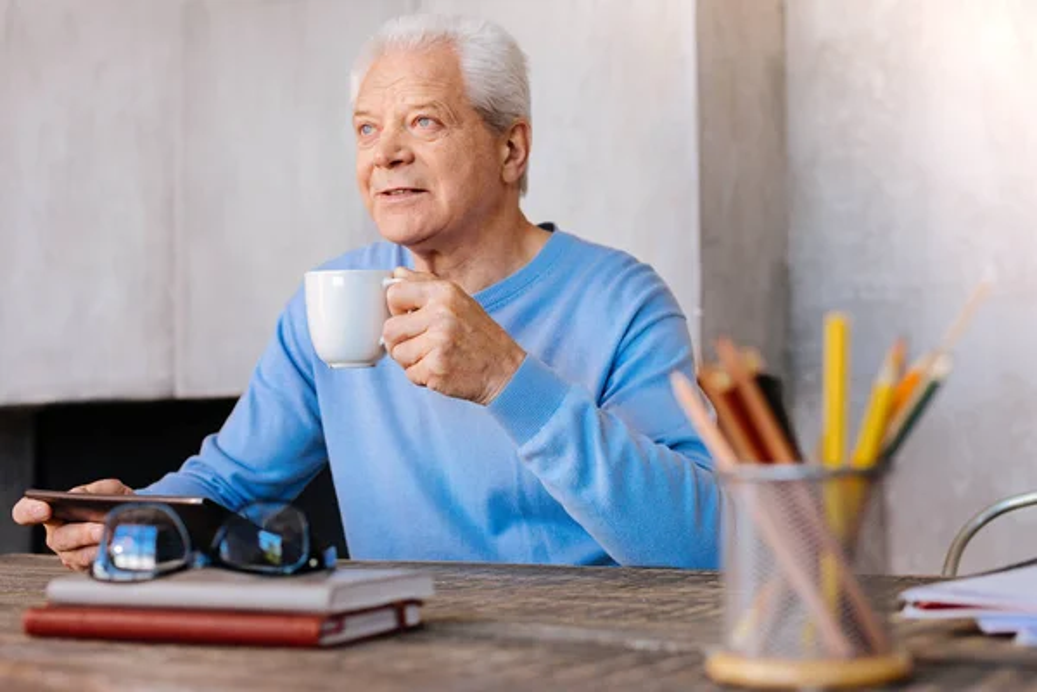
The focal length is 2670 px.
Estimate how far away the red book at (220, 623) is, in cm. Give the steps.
Edges: (22, 626), (419, 623)
True size parallel to the image plane: about 26.7 cm
Size in the image = sqrt((419 - 22)^2 + (626 - 623)^2) = 397 px
Depth = focal length * true size / size in the image = 2670 * 26.7 / 397 = 179.6 cm
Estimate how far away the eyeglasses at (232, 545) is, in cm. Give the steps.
Edges: (94, 561), (335, 550)
True size parallel to the image plane: about 16.8 cm
Size in the image = sqrt((335 - 94)^2 + (561 - 550)^2) = 241 px
Depth = focal length * true size / size in the image = 2670 * 16.8 / 241 = 186.1 cm
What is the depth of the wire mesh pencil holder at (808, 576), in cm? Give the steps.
Edges: (804, 464), (804, 689)
True size parallel to the image plane: about 13.6 cm
Size in the image = 689 - 464 = 225 px
Depth = focal length * true size / size in the image = 2670 * 13.6 / 225 = 161.4 cm
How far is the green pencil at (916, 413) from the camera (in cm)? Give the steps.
Edges: (948, 353), (879, 459)
True size parallel to the image plane: about 7.6 cm
Size in the image = sqrt((948 - 879)^2 + (459 - 353)^2) = 126 px
Depth = focal length * true size / size in the image = 2670 * 7.6 / 126 = 161.0 cm
